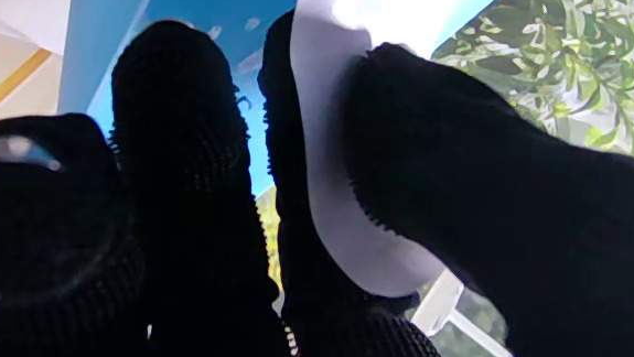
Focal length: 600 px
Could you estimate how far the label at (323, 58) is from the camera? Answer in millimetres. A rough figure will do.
100 mm

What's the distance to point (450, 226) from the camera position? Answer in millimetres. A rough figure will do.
80 mm

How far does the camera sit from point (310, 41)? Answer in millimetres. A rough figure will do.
99 mm

